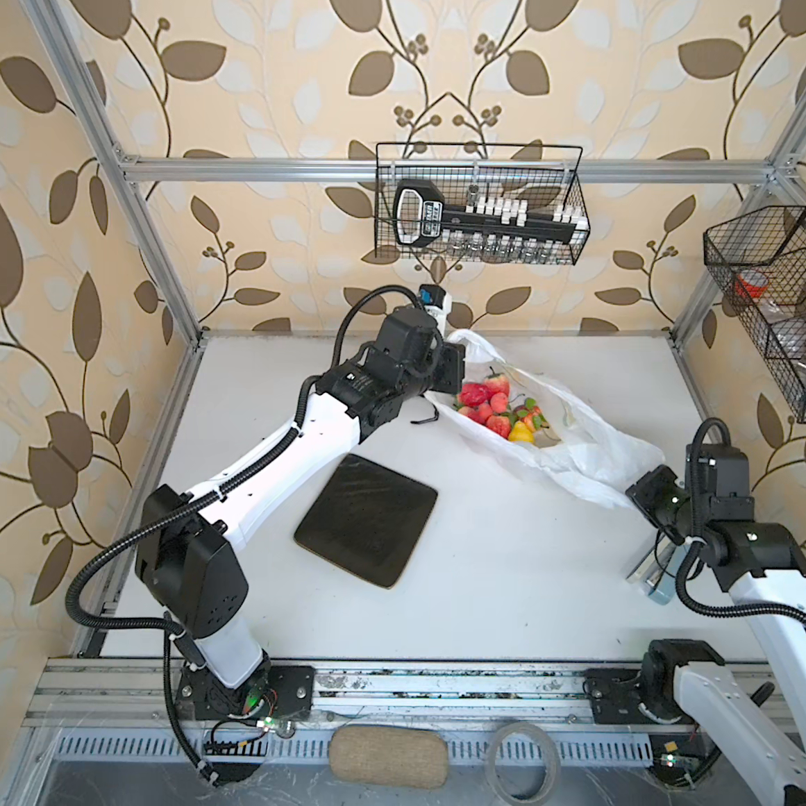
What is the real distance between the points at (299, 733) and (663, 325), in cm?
113.4
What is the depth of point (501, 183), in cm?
95.0
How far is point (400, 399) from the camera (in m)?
0.593
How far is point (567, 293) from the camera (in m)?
1.174
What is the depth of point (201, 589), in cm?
43.7
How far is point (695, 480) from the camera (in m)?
0.607
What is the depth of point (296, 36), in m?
0.793
